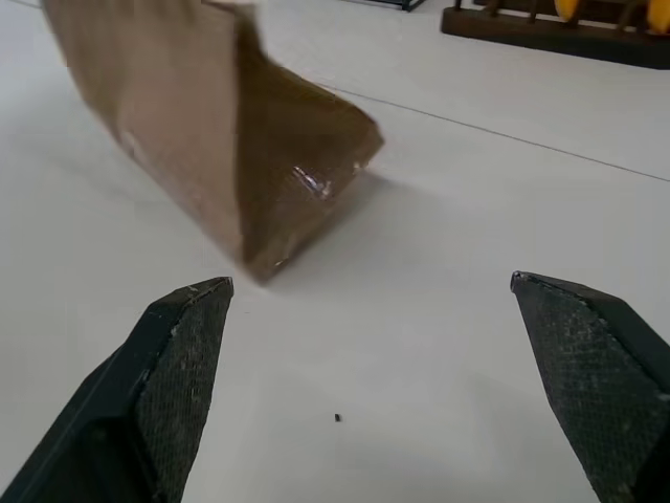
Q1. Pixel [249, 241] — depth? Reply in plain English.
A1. Pixel [249, 241] is at a depth of 7.9 inches.

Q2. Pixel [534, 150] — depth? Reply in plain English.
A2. Pixel [534, 150] is at a depth of 10.9 inches.

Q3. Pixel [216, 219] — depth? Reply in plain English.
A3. Pixel [216, 219] is at a depth of 8.4 inches.

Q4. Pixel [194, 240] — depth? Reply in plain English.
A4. Pixel [194, 240] is at a depth of 9.0 inches.

